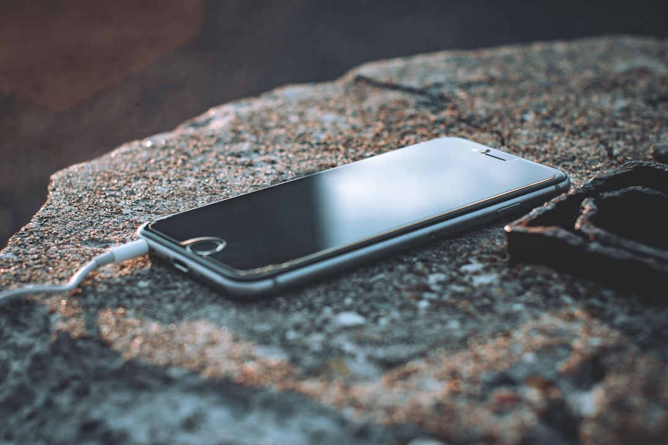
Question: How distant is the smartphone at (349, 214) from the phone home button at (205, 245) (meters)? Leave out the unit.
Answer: 0.04

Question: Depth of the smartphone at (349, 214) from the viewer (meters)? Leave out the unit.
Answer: 0.28

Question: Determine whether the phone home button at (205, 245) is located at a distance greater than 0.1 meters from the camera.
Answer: Yes

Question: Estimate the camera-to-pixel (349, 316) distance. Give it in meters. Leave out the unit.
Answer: 0.25

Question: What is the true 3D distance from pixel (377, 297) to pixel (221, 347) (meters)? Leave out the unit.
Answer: 0.04

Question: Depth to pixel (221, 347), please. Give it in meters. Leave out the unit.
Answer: 0.24

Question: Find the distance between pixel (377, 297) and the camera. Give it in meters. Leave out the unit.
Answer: 0.26

